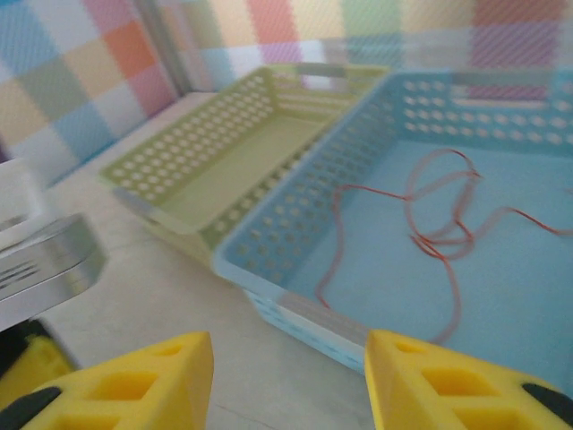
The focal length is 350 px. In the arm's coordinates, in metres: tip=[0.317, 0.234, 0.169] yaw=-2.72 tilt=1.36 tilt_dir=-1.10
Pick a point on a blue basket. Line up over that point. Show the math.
Blue basket: pixel (295, 255)
Going straight down, the gripper lands: below the picture
Offset right in the picture ≈ -0.024 m
Offset up in the picture ≈ 0.164 m
Picture right, in the arm's axes = (cos(yaw), sin(yaw)) = (cos(-2.72), sin(-2.72)) = (-0.912, -0.409)
Picture up, in the arm's axes = (-sin(yaw), cos(yaw)) = (0.409, -0.912)
Move = offset right × picture right + offset up × picture up = -0.024 × (-0.912, -0.409) + 0.164 × (0.409, -0.912) = (0.089, -0.140) m
Target = tip + move = (0.317, 0.234) + (0.089, -0.140) = (0.406, 0.094) m
Length of the move = √(0.089² + (-0.140)²) = 0.166 m
Lined up already (within 0.02 m)? 0.166 ≥ 0.02, so no
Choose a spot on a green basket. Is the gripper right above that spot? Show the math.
Green basket: pixel (224, 152)
Going straight down, the gripper lands: below the picture
Offset right in the picture ≈ -0.120 m
Offset up in the picture ≈ 0.393 m
Picture right, in the arm's axes = (cos(yaw), sin(yaw)) = (cos(-2.72), sin(-2.72)) = (-0.912, -0.409)
Picture up, in the arm's axes = (-sin(yaw), cos(yaw)) = (0.409, -0.912)
Move = offset right × picture right + offset up × picture up = -0.120 × (-0.912, -0.409) + 0.393 × (0.409, -0.912) = (0.270, -0.309) m
Target = tip + move = (0.317, 0.234) + (0.270, -0.309) = (0.587, -0.075) m
Length of the move = √(0.270² + (-0.309)²) = 0.410 m
Lined up (within 0.02 m)? 0.410 ≥ 0.02, so no
